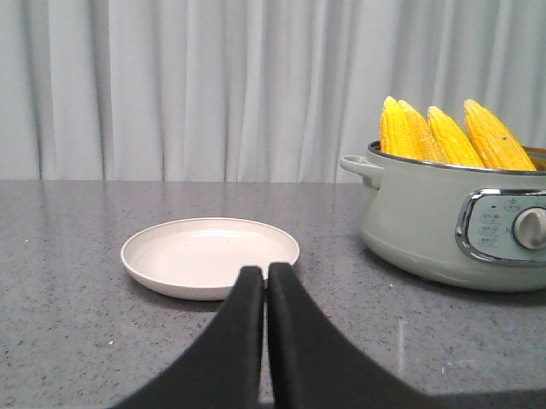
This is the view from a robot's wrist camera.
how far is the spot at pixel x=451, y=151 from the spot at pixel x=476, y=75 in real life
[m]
0.448 m
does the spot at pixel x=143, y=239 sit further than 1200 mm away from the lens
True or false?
false
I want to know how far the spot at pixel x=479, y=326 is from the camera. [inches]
15.1 in
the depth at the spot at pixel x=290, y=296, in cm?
9.7 cm
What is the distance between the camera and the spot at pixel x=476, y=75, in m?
0.901 m
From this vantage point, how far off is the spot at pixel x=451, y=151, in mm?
551 mm
